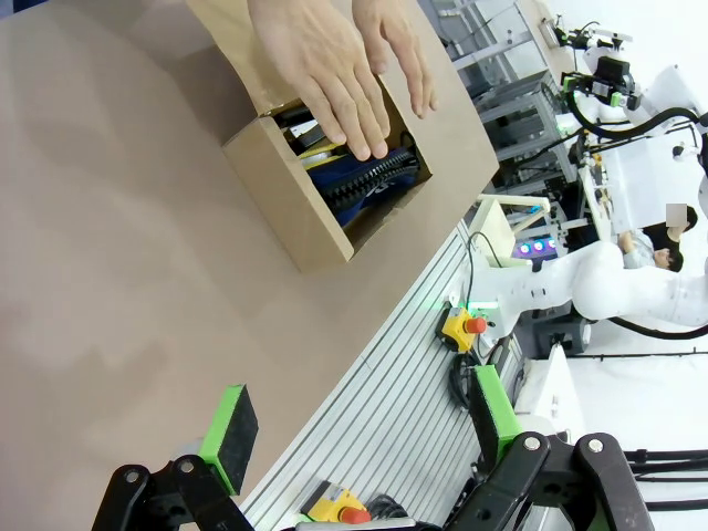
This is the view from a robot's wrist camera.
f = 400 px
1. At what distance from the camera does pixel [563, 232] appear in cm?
255.5
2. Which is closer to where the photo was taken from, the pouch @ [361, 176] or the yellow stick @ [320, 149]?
pouch
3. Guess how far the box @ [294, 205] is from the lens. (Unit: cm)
42.6
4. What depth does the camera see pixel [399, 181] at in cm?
52.8
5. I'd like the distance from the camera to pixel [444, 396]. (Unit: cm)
90.8
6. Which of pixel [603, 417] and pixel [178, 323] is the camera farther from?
pixel [603, 417]
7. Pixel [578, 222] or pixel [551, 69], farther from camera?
pixel [578, 222]
